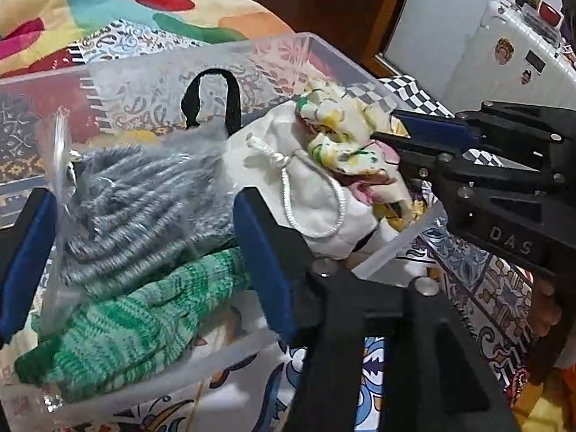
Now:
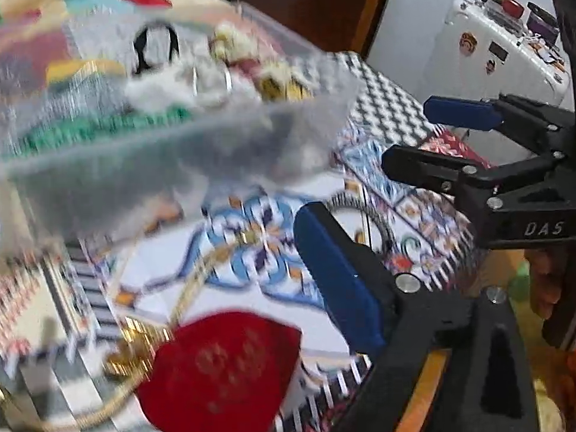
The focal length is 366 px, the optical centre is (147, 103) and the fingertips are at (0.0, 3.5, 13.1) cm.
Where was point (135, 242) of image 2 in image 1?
[199, 395]
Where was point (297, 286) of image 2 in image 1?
[377, 416]
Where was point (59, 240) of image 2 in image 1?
[105, 411]
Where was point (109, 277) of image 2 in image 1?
out of view
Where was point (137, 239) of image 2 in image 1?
[200, 392]
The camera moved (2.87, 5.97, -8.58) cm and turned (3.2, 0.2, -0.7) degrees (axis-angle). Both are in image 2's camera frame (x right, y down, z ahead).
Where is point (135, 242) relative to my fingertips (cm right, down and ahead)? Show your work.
Match in image 1: (199, 395)
Lens distortion: too large to triangulate
Estimated depth ≈ 20.2 cm
Right of the camera ≈ -0.7 cm
Down from the camera ≈ 8.1 cm
Offset = (right, down, depth) - fingertips = (-0.7, 8.1, 20.2) - (0.0, 3.5, 13.1) = (-0.7, 4.6, 7.1) cm
If I closed now, would that point be between the fingertips? no
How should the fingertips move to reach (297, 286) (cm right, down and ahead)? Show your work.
Match in image 1: (377, 416)
Lens distortion: too large to triangulate
Estimated depth ≈ 17.7 cm
Right of the camera ≈ 8.5 cm
Down from the camera ≈ 10.5 cm
Offset = (right, down, depth) - fingertips = (8.5, 10.5, 17.7) - (0.0, 3.5, 13.1) = (8.5, 7.0, 4.6) cm
If I closed now, would that point be between the fingertips? no
